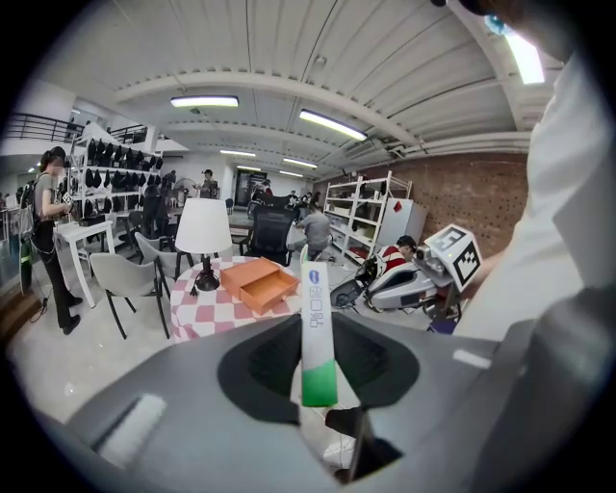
1. Of the two, the point at (x=214, y=321) and the package at (x=319, y=331), which one is farther back? Reply in plain English.
It's the point at (x=214, y=321).
2. please estimate depth for the point at (x=348, y=219)
[metres] Reply in plain English.
Roughly 3.76 m from the viewpoint.
3. Estimate the camera's range to the point at (x=289, y=176). [metres] Reply in plain English.
I'd say 5.61 m.
4. Estimate the camera's range to the point at (x=368, y=315). [metres] Reply in plain English.
The depth is 1.58 m.
5. Tell me the distance from the viewpoint to the point at (x=394, y=161). [metres] Reply in plain English.
I'd estimate 2.80 m.
6. The point at (x=418, y=228) is how far from the camera? [metres] Reply in plain English.
It's roughly 2.16 m from the lens.
